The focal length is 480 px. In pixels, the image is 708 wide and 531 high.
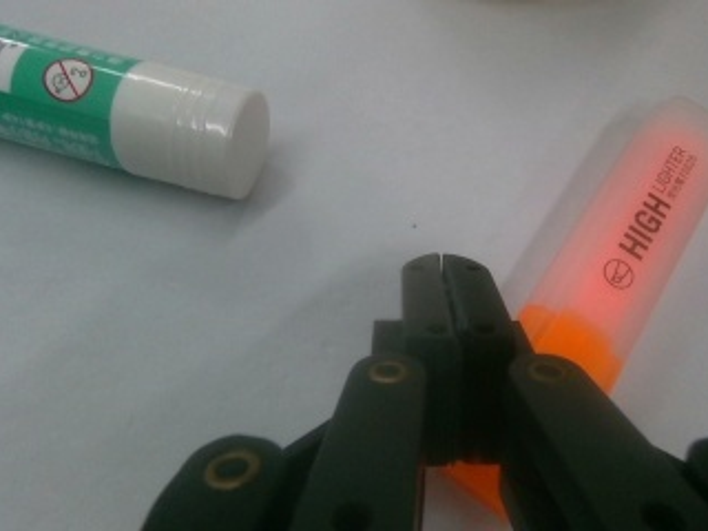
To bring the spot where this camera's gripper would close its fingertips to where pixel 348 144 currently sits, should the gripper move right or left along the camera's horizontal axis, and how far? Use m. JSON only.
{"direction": "left", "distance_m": 0.021}

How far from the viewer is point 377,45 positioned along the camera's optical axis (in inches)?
5.65

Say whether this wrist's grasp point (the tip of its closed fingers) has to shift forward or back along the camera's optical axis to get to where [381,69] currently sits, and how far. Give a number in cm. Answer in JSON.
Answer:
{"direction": "forward", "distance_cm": 2.8}

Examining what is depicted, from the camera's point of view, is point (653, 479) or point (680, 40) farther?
point (680, 40)

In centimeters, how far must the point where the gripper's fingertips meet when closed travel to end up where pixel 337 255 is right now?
2.6

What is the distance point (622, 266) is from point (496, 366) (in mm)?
50

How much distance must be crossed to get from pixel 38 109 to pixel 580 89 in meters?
0.14

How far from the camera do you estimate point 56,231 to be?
0.12 metres

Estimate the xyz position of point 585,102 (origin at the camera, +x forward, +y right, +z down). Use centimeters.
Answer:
(13.8, 7.0, -4.9)

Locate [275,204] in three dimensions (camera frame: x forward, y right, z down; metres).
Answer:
(0.121, -0.019, -0.015)

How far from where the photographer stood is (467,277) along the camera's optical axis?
88mm

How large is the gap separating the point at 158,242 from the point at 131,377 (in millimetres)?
31

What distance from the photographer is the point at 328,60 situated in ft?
0.46

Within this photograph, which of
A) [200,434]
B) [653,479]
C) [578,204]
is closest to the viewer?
[653,479]

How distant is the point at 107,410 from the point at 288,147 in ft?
0.24

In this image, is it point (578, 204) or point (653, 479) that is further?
point (578, 204)

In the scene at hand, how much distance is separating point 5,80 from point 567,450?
0.12 m

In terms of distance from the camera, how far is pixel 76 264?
0.11 metres

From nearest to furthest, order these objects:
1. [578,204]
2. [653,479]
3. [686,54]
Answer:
[653,479]
[578,204]
[686,54]

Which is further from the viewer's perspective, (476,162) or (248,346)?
(476,162)

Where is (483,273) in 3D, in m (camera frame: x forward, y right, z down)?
(0.088, 0.024, 0.001)

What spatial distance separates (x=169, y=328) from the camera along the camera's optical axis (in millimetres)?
107

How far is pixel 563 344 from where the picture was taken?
0.10m

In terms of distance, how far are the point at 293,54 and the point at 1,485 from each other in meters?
0.12

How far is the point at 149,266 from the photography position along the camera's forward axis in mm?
113

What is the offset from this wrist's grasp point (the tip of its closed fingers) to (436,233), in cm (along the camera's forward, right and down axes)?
(0.8, 0.1, -1.4)

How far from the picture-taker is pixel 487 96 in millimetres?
137
